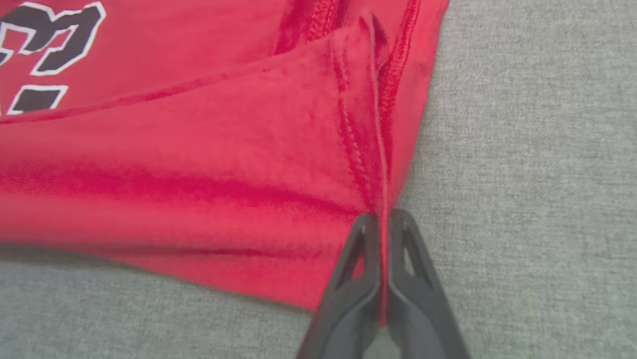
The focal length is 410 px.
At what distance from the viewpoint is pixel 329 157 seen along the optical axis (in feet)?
0.404

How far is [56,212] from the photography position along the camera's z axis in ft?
0.488

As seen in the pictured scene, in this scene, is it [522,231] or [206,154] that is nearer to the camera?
[522,231]

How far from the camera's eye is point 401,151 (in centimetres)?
12.7

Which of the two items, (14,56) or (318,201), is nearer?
(318,201)

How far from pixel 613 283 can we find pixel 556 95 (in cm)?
6.3

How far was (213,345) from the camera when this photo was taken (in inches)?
4.82

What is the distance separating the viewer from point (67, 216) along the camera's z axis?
0.146m

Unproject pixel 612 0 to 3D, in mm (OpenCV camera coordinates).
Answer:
(111, -69, 142)

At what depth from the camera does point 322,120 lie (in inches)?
4.96

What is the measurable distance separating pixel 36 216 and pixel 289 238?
0.090m

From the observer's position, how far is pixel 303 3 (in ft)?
0.552

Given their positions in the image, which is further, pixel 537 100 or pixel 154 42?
pixel 154 42

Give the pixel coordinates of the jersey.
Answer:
[136, 169]

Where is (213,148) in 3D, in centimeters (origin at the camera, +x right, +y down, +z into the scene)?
(-3.3, -1.0, 13.7)

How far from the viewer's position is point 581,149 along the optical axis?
117 millimetres

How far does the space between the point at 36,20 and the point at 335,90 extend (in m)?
0.170

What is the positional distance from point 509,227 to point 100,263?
132 millimetres
